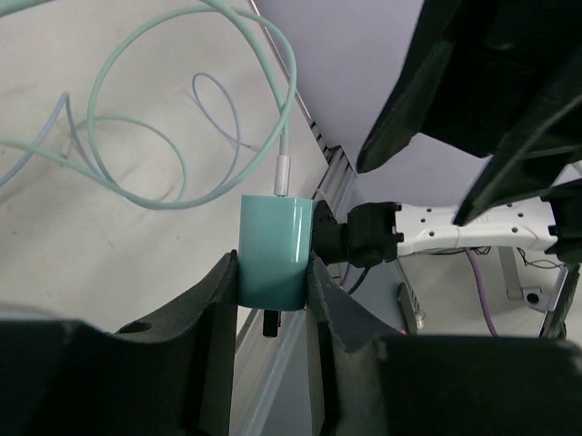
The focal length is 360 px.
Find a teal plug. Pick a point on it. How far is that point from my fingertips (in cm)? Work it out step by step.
Where the fingertips would meet: pixel (275, 262), depth ≈ 14.9 cm
Teal plug: pixel (275, 222), depth ≈ 12.9 cm
Forward = object depth - fingertip depth = 12.9 - 14.9 = -2.0 cm
Right of the fingertips ≈ 0.1 cm
Down from the fingertips ≈ -1.7 cm
Straight-line distance = √(forward² + right² + down²) = √((-2.0)² + 0.1² + (-1.7)²) = 2.6 cm
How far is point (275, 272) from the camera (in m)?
0.13
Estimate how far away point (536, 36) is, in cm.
15.7
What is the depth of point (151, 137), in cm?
37.4
